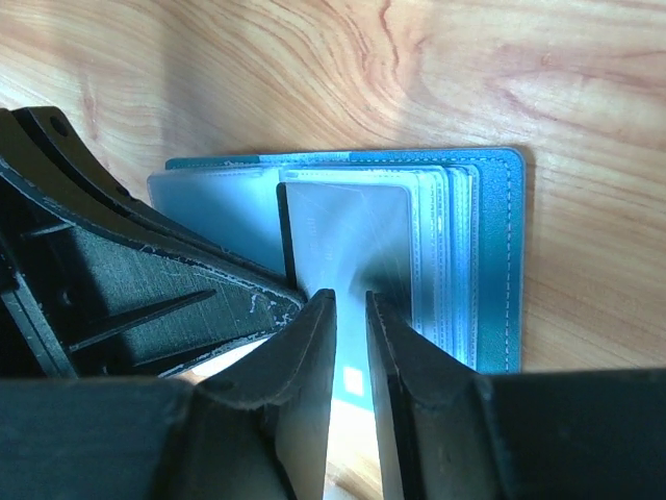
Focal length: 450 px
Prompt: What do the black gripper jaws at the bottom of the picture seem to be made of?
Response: They seem to be made of hard black plastic.

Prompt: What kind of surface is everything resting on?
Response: It is a light surface with a wood-grain pattern.

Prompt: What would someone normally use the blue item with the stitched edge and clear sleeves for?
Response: It looks like a holder for keeping cards in.

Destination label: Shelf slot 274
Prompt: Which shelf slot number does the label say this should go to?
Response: Slot 274

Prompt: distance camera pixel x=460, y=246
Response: Somewhere near 13.0 centimeters.

